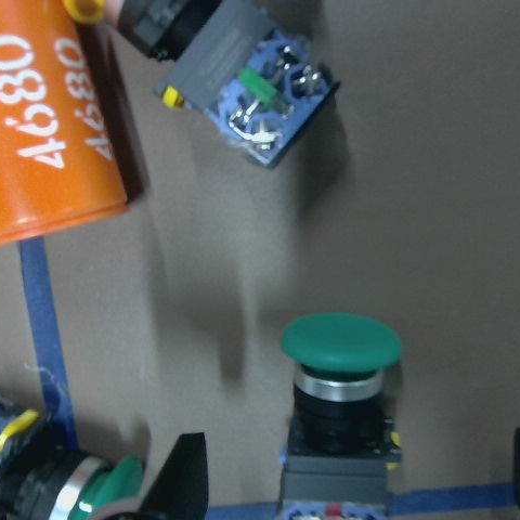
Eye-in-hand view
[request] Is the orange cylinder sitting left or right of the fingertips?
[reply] left
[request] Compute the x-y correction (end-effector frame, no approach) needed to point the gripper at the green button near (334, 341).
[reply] left 0.7cm, up 3.3cm
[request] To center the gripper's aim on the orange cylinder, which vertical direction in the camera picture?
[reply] up
